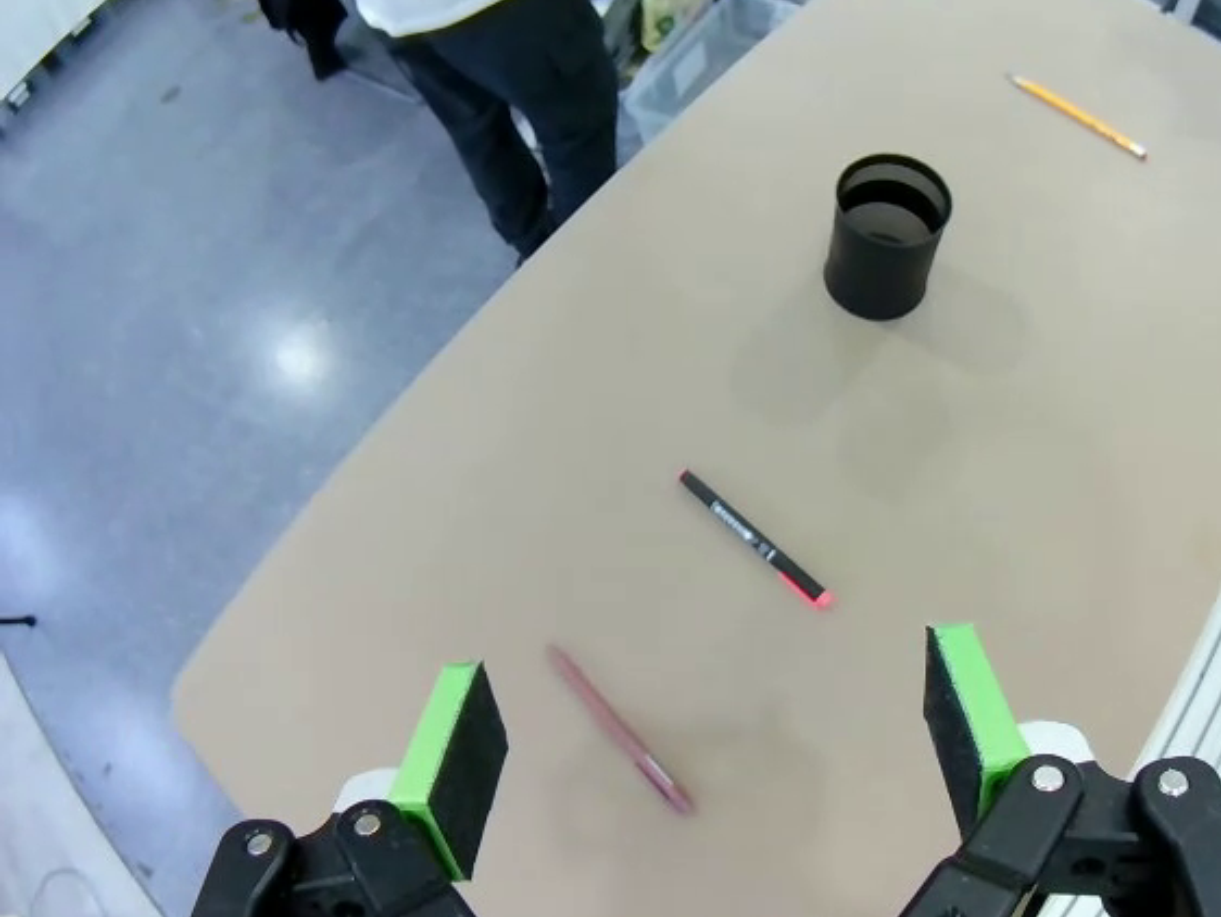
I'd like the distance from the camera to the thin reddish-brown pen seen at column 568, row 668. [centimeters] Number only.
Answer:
50.8
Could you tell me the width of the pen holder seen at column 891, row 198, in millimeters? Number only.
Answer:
74
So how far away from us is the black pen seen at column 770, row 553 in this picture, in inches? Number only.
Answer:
20.7
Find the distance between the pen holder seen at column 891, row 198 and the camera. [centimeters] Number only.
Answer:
55.8
